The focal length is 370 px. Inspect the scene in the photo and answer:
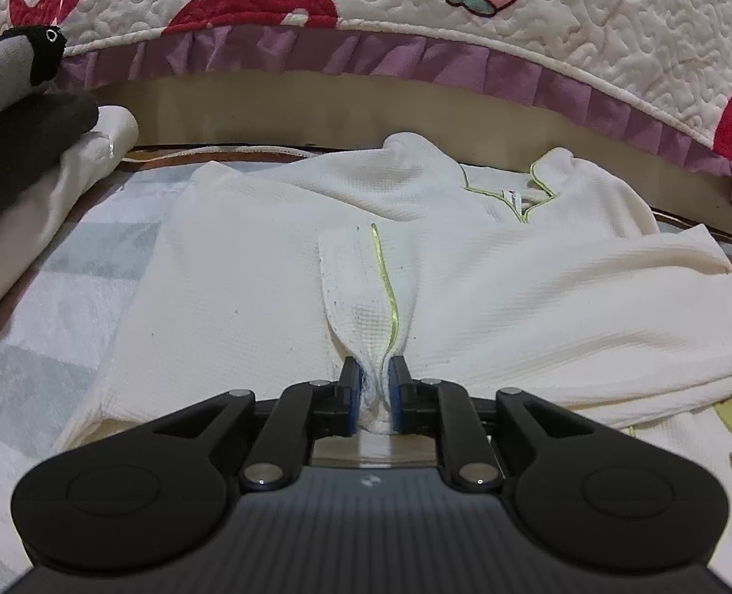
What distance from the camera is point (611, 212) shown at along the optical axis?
0.278 metres

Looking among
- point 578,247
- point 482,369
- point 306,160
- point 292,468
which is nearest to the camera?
point 292,468

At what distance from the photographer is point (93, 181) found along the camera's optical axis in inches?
10.22

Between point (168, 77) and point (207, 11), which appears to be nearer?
point (207, 11)

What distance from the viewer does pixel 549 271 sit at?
0.207 m

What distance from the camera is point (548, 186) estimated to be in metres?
0.314

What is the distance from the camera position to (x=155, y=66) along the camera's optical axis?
0.283m

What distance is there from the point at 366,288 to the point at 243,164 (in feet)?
0.739

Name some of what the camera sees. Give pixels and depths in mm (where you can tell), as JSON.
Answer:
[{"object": "striped blanket", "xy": [60, 293], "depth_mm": 193}, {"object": "dark cushion", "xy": [25, 145]}]

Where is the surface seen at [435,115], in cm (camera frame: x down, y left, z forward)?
(-18.0, -6.9, 32.9)

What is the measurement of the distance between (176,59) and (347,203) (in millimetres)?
253

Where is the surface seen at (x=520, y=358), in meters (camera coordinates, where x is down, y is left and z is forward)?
(0.030, -0.074, 0.164)

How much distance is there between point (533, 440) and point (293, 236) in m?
0.186

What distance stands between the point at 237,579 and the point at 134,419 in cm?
12.2

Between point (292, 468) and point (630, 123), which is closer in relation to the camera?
point (292, 468)

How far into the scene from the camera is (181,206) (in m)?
0.233

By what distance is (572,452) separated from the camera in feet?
0.204

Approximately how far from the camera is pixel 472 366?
162 mm
